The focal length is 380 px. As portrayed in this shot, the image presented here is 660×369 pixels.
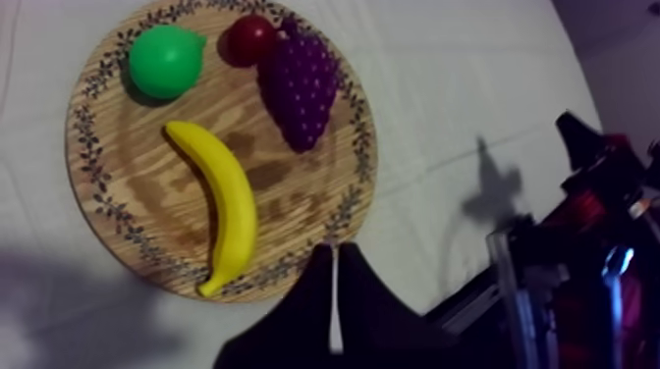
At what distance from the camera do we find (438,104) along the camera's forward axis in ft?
1.758

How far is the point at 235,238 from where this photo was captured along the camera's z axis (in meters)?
0.317

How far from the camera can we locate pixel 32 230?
0.851ft

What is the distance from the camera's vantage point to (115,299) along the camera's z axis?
287mm

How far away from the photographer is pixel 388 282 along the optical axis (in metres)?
0.425

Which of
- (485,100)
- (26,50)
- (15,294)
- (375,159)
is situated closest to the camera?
(15,294)

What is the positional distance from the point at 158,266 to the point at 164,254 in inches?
0.48

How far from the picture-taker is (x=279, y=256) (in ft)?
1.192

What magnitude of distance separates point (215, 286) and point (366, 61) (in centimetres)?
34.0

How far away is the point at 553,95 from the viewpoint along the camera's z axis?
30.52 inches

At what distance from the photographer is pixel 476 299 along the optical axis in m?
0.494

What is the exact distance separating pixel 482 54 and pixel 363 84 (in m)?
0.319

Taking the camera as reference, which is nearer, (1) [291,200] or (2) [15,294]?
(2) [15,294]

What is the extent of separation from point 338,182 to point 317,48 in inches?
5.72

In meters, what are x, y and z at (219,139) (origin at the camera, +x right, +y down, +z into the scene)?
(-0.109, -0.047, 0.364)

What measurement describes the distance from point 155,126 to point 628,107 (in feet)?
4.219

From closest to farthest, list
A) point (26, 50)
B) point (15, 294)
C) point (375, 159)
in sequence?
point (15, 294), point (26, 50), point (375, 159)

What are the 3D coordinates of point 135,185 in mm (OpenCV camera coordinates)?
(-176, -1, 312)

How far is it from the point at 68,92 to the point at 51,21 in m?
0.089

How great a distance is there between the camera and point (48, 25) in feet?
0.933

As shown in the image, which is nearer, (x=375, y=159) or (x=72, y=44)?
(x=72, y=44)

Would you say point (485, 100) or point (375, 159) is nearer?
point (375, 159)

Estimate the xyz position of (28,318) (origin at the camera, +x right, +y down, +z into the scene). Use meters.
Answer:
(-0.265, 0.115, 0.241)
